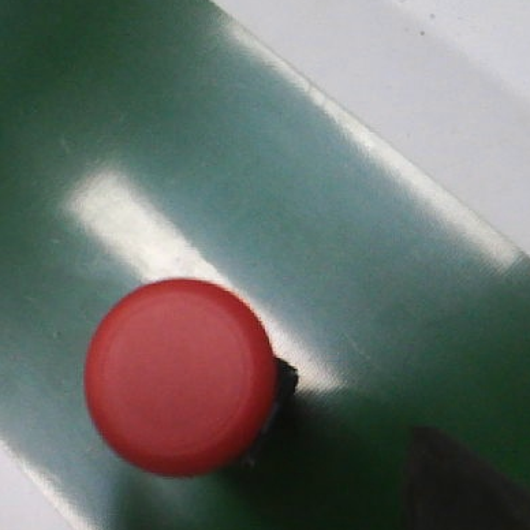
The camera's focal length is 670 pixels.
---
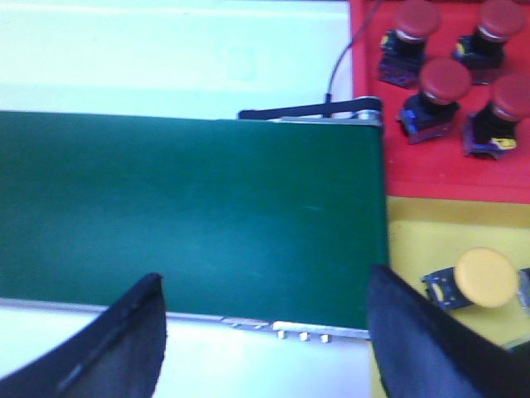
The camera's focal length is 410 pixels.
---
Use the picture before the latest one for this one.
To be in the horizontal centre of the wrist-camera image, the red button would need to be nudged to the right.
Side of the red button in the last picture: right.
